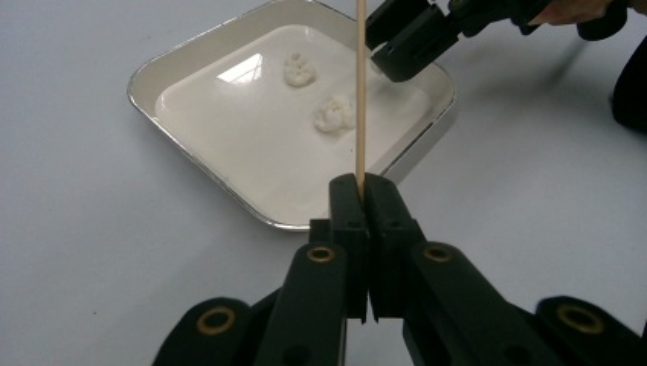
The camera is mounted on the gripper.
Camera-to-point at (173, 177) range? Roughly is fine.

approximately 173 millimetres

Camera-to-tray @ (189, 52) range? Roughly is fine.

approximately 210 millimetres

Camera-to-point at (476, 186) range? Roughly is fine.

approximately 182 millimetres

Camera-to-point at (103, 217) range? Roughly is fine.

approximately 159 millimetres

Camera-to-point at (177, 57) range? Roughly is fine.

approximately 205 millimetres

